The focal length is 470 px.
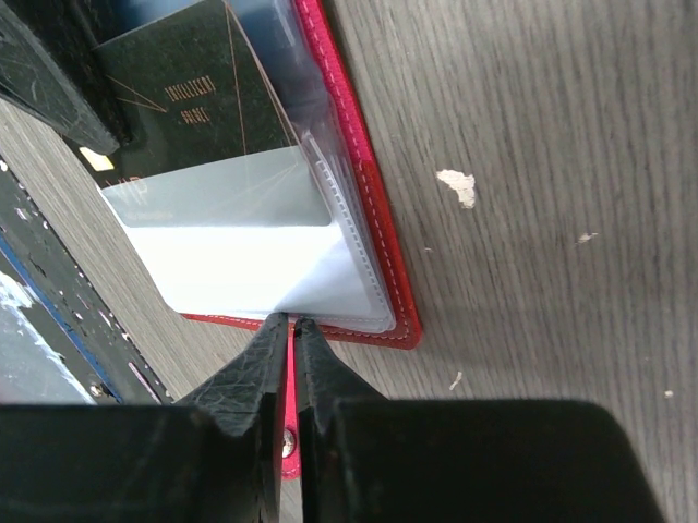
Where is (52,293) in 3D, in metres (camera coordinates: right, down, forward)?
(-0.169, 0.018, 0.252)

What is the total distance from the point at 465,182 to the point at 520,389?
0.210 ft

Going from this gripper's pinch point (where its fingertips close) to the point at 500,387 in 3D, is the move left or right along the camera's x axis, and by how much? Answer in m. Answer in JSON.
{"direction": "right", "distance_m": 0.061}

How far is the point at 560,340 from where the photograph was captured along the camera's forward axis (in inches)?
4.68

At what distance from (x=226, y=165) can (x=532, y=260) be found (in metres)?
0.075

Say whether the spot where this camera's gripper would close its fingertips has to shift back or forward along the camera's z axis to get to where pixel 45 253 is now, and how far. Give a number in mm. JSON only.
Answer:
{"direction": "forward", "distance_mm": 78}

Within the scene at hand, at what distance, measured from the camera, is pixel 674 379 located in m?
0.112

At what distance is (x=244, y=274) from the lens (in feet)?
0.455

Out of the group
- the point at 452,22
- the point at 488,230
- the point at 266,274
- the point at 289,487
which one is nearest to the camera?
the point at 452,22

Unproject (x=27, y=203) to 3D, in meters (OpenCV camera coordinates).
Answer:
(-0.148, -0.027, 0.202)

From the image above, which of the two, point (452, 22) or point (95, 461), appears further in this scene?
point (452, 22)

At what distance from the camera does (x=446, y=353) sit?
0.139 meters

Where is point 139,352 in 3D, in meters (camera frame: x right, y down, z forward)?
(-0.114, 0.049, 0.243)

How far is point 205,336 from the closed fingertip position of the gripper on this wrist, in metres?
0.068

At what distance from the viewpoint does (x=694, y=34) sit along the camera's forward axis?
0.076 metres

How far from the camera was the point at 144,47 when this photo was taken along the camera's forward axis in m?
0.099

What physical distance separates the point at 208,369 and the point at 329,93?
15.8cm

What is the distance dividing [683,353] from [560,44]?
2.78 inches

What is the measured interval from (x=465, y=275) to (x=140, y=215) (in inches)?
3.94

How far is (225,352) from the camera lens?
0.655 feet

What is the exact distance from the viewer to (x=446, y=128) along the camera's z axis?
10.0 cm

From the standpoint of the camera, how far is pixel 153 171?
12.8cm

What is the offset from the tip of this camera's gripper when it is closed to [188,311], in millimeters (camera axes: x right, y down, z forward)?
(-40, -2, 19)

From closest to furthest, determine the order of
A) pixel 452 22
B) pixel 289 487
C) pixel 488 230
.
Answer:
pixel 452 22, pixel 488 230, pixel 289 487

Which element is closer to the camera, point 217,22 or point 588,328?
point 217,22

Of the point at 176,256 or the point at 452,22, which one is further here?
the point at 176,256

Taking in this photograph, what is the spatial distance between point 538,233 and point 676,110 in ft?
0.105
